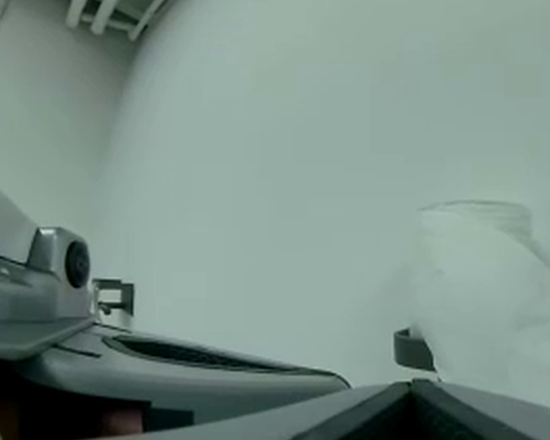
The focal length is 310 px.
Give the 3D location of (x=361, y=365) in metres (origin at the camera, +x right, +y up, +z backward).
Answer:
(0.084, -0.159, -0.315)

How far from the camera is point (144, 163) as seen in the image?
111.8cm

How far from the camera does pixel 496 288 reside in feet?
0.44

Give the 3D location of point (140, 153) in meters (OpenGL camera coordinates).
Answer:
(-0.496, 0.236, -1.204)

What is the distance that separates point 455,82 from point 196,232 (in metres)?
0.55

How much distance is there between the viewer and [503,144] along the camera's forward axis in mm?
228

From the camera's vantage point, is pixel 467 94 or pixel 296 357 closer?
pixel 467 94

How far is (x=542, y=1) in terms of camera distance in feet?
0.67

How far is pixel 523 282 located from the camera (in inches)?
5.15

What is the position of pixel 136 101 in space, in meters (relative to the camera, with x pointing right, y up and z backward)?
(-0.683, 0.547, -1.541)

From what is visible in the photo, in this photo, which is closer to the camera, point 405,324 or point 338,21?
point 405,324

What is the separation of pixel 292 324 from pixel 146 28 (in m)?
2.33

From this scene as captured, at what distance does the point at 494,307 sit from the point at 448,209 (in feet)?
0.23

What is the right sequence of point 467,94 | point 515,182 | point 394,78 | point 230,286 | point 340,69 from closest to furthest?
point 515,182 → point 467,94 → point 394,78 → point 340,69 → point 230,286

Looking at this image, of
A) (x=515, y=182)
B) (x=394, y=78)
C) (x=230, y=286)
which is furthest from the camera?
(x=230, y=286)

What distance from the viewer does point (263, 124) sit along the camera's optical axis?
0.55 meters

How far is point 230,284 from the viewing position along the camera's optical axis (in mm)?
545

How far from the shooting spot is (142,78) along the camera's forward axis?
157.6cm

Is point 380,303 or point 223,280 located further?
point 223,280

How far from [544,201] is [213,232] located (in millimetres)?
540

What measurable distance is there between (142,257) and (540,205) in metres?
0.98

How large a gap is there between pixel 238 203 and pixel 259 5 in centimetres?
49.2

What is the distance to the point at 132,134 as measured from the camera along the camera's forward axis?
1.41m
